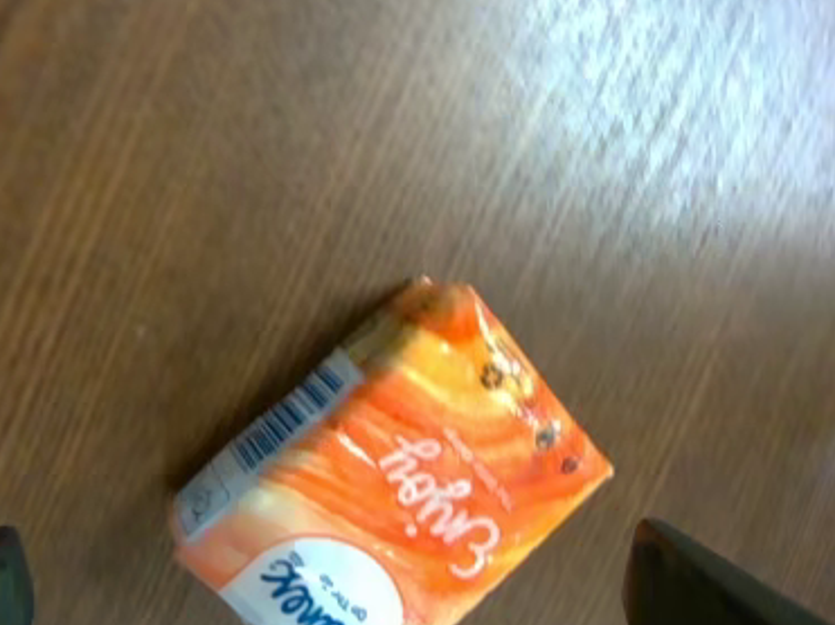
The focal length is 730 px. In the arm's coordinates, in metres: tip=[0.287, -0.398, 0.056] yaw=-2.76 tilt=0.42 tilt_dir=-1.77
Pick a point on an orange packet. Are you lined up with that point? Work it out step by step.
Orange packet: pixel (367, 509)
Spot straight below the gripper: (277, 470)
Error right in the image: about 0.016 m
Error up in the image: about -0.008 m
Image right, in the arm's axes = (cos(yaw), sin(yaw)) = (cos(-2.76), sin(-2.76)) = (-0.928, -0.372)
Image up, in the arm's axes = (-sin(yaw), cos(yaw)) = (0.372, -0.928)
Move = error right * image right + error up * image up = 0.016 * (-0.928, -0.372) + (-0.008) * (0.372, -0.928) = (-0.018, 0.001) m
Goal = tip + move = (0.287, -0.398) + (-0.018, 0.001) = (0.269, -0.397) m
Length of the move = sqrt((-0.018)^2 + 0.001^2) = 0.018 m
Lined up (within 0.02 m)? 0.018 < 0.02, so yes
